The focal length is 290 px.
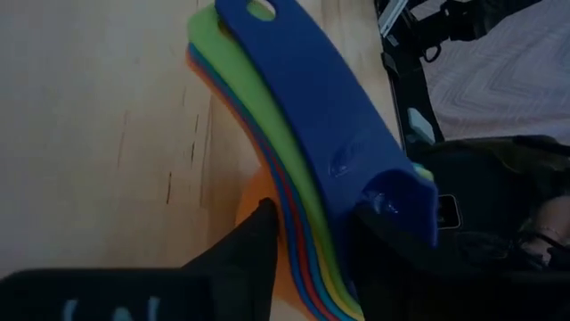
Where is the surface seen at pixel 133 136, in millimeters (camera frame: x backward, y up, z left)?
(-118, 11, 64)

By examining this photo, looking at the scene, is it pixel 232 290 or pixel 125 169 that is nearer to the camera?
pixel 232 290

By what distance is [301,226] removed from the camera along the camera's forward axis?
9.3cm

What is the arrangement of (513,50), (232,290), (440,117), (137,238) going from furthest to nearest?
(440,117)
(513,50)
(137,238)
(232,290)

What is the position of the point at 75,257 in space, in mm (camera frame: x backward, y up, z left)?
(-93, -31, 69)

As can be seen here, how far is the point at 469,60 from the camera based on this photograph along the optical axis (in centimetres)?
241.7

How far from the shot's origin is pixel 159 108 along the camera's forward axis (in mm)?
131

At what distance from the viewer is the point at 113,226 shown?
0.342 feet

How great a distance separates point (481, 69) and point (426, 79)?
433mm

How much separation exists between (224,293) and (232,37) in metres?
0.07

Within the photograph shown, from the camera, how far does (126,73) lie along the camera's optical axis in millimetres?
122

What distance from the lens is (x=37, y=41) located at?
3.93 inches

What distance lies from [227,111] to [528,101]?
2796mm

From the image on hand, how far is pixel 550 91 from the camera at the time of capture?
6.888ft

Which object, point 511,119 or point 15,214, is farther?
point 511,119

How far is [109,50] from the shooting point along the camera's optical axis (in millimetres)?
119

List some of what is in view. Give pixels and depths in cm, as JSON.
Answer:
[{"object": "stacked handles", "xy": [303, 241], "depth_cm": 9.4}]

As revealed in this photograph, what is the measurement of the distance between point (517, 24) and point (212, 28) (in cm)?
297.1
